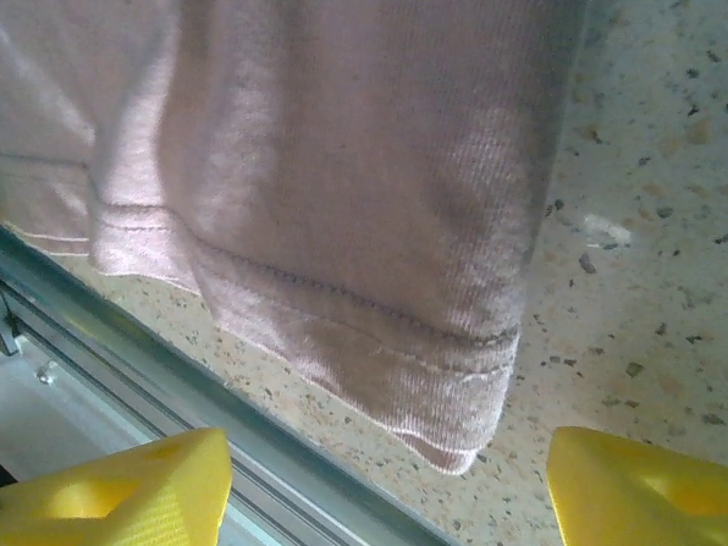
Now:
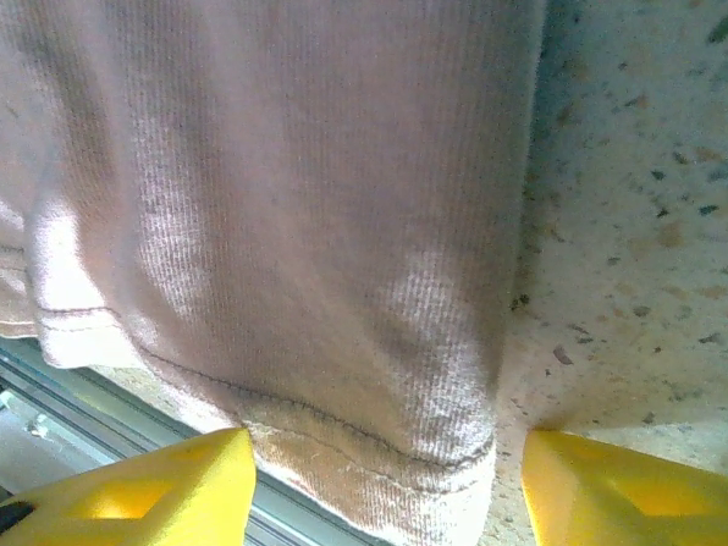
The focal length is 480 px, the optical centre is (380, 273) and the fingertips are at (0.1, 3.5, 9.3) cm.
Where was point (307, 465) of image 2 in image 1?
[336, 356]
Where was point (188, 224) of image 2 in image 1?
[270, 102]
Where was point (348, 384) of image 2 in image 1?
[392, 261]
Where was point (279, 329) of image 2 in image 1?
[333, 211]
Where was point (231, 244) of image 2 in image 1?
[304, 127]
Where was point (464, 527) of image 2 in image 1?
[480, 418]
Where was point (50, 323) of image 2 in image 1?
[109, 219]
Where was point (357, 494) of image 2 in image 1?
[382, 381]
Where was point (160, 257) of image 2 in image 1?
[239, 132]
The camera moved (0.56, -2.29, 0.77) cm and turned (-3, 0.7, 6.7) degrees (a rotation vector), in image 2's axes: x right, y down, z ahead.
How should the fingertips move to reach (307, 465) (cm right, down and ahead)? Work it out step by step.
Match in image 1: (336, 356)
Lens distortion: small
With the camera's turn undone = (336, 356) rotated by (3, -0.7, -6.7) degrees = (339, 335)
Shift in y = 335 - 465 = -130 px
Pixels from centre = 335 - 273 = 62 px
Depth = (focal length × move down - pixels from centre × move ahead) / shift = (480 × (-2.29) - 62 × 0.77) / (-130) = (-1099.2 - 47.74) / (-130) = -1146.94 / (-130) = 8.8 cm
Right of the camera = (x - centre x) × depth / focal length = (307 - 380) × 8.8 / 480 = -1.3 cm
Down from the camera = (y - centre y) × depth / focal length = (465 - 273) × 8.8 / 480 = 3.5 cm
From the fingertips = (right, down, depth) - fingertips = (-1.3, 3.5, 8.8) - (0.1, 3.5, 9.3) = (-1.4, 0.0, -0.5) cm
If I closed now, would that point be between the fingertips? yes
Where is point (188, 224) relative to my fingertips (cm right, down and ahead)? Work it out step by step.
Match in image 1: (270, 102)
Lens distortion: small
With the camera's turn undone = (270, 102) rotated by (3, -0.7, -6.7) degrees = (240, 87)
Shift in y = 87 - 224 = -137 px
Pixels from centre = 87 - 273 = -186 px
Depth = (focal length × move down - pixels from centre × move ahead) / shift = (480 × (-2.29) - (-186) × 0.77) / (-137) = (-1099.2 - (-143.22)) / (-137) = -955.98 / (-137) = 7.0 cm
Right of the camera = (x - centre x) × depth / focal length = (188 - 380) × 7.0 / 480 = -2.8 cm
Down from the camera = (y - centre y) × depth / focal length = (224 - 273) × 7.0 / 480 = -0.7 cm
From the fingertips = (right, down, depth) - fingertips = (-2.8, -0.7, 7.0) - (0.1, 3.5, 9.3) = (-2.9, -4.2, -2.3) cm
If I closed now, would that point be between the fingertips? no
